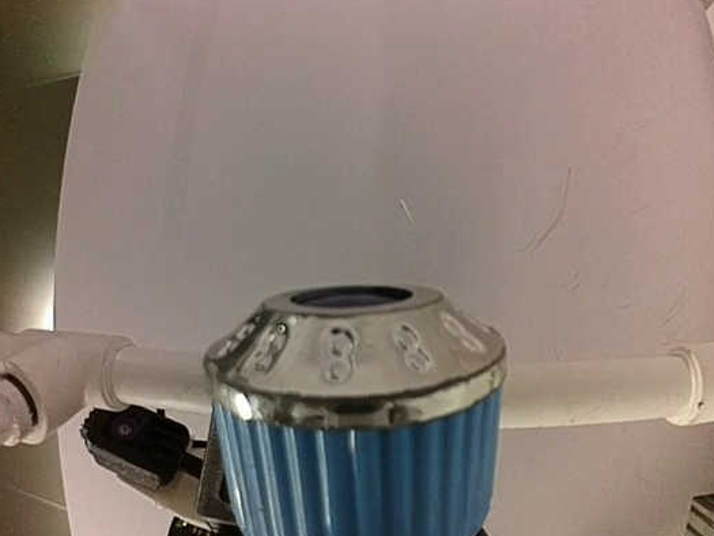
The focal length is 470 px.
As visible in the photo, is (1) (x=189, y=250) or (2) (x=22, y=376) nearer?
(2) (x=22, y=376)

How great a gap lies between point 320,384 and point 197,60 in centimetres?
65.6

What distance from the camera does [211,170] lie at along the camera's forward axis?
0.57m

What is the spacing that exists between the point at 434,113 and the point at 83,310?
54.2cm

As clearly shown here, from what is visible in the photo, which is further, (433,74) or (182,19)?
(182,19)

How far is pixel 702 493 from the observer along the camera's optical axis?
47.2cm

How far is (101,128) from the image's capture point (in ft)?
1.97

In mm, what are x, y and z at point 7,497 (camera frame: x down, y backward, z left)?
(633, -938, 965)

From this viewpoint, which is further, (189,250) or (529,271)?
(189,250)

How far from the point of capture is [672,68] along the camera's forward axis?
508 millimetres

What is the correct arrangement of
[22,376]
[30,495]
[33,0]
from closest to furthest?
[22,376] → [33,0] → [30,495]

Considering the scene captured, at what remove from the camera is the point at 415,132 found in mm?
546

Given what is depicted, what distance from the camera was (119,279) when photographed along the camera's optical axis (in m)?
0.58

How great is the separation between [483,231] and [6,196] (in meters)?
1.23

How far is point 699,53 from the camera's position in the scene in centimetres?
50.3

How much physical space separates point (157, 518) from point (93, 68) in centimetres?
67.4

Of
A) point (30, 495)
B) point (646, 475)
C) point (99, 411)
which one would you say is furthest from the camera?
point (30, 495)

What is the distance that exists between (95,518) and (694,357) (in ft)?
2.43

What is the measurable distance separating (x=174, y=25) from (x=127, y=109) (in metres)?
0.14

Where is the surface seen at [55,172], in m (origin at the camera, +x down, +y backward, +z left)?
(-0.242, -1.010, 0.770)

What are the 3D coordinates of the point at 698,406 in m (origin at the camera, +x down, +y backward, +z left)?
(0.053, -0.141, -0.130)

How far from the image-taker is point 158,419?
0.22 meters

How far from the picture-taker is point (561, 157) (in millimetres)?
523
